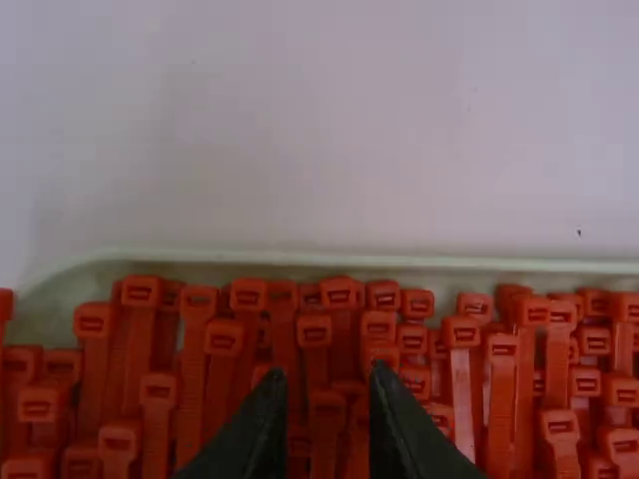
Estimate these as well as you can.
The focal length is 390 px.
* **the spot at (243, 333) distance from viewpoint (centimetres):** 9.7
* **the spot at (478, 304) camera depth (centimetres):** 11.1
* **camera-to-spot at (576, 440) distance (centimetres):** 10.2
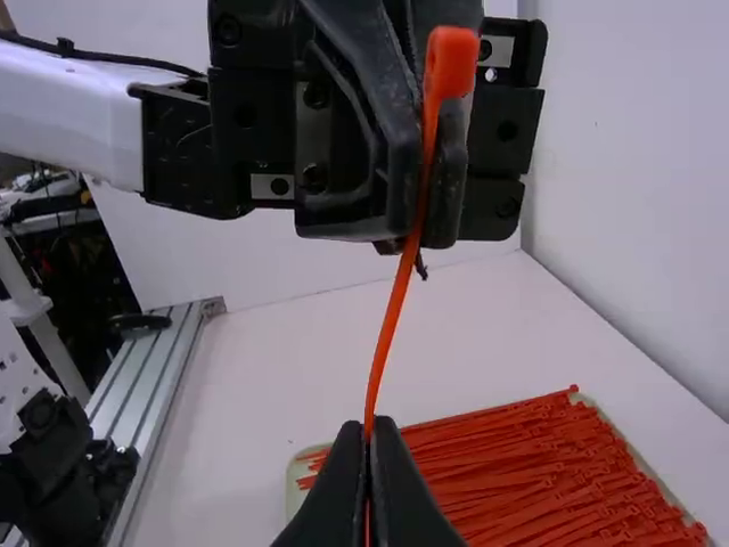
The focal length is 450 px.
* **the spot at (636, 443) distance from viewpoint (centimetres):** 48.5
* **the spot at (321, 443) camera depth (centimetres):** 55.1
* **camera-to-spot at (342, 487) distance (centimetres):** 6.5
